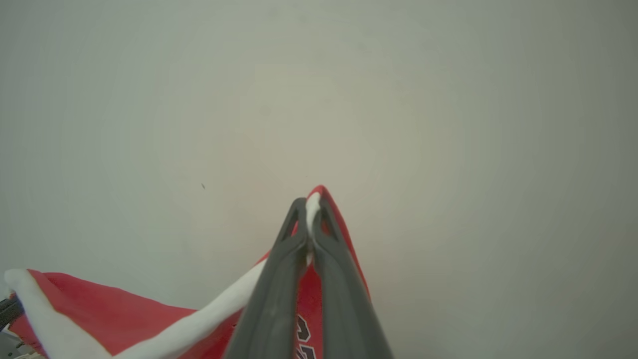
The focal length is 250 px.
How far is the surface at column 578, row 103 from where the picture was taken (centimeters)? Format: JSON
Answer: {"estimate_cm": 27.4}
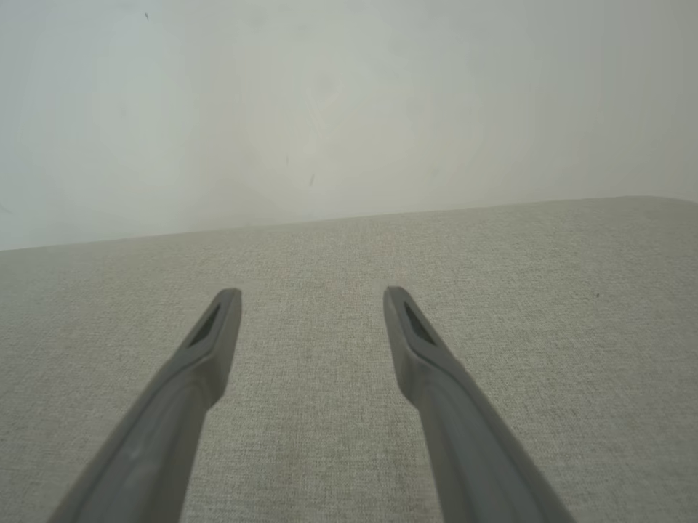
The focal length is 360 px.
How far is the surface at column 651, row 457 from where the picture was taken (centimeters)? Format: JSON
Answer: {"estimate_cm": 15.0}
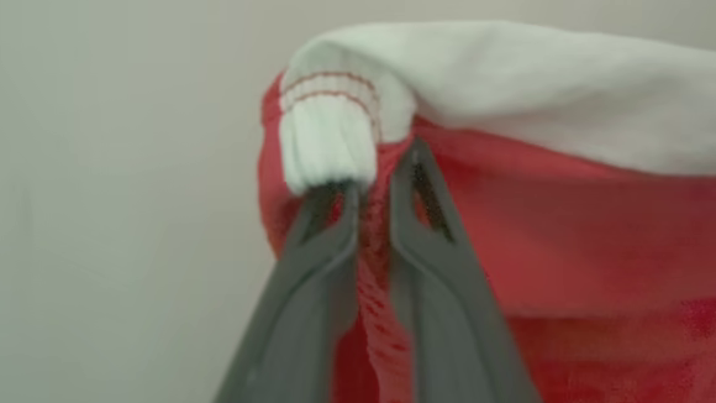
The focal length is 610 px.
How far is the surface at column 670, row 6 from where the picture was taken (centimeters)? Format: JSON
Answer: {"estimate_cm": 40.4}
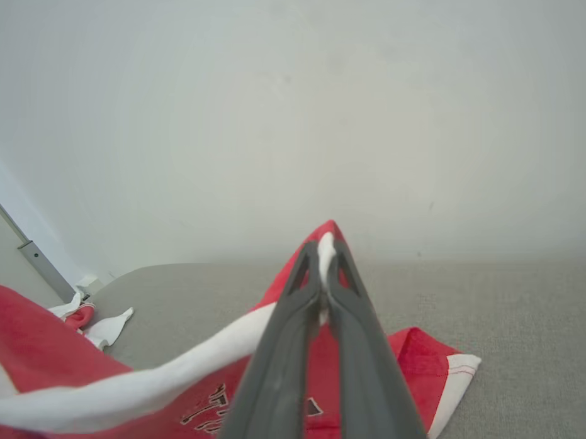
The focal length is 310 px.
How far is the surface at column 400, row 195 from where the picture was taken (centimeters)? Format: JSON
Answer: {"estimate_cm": 42.9}
